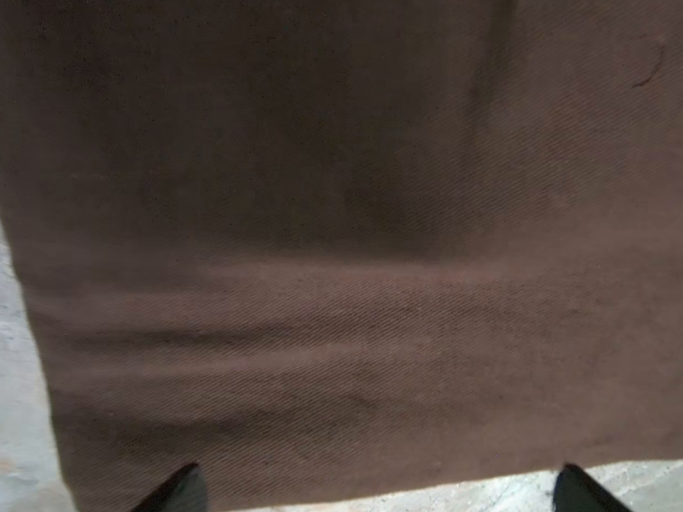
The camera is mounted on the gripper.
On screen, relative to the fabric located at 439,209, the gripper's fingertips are lower.
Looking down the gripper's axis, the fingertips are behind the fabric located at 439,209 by 6.3cm.
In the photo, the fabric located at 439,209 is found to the right of the gripper.
